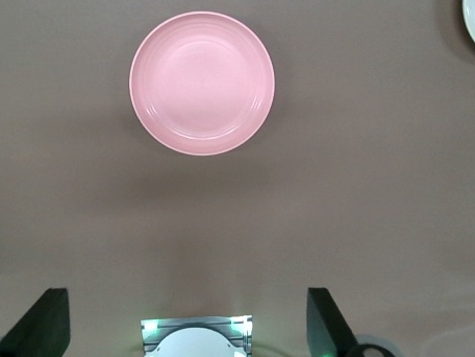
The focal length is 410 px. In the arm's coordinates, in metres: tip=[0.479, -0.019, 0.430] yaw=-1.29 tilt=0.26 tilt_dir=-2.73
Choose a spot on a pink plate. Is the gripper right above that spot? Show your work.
Pink plate: pixel (201, 71)
Going straight down, the gripper lands at: (195, 83)
Offset right in the picture ≈ 0.009 m
Offset up in the picture ≈ 0.017 m
Picture right, in the arm's axes = (cos(yaw), sin(yaw)) = (cos(-1.29), sin(-1.29)) = (0.277, -0.961)
Picture up, in the arm's axes = (-sin(yaw), cos(yaw)) = (0.961, 0.277)
Move = offset right × picture right + offset up × picture up = 0.009 × (0.277, -0.961) + 0.017 × (0.961, 0.277) = (0.019, -0.004) m
New position = tip + move = (0.479, -0.019) + (0.019, -0.004) = (0.498, -0.023) m
Length of the move = √(0.019² + (-0.004)²) = 0.019 m
Lined up (within 0.02 m)? 0.019 < 0.02, so yes
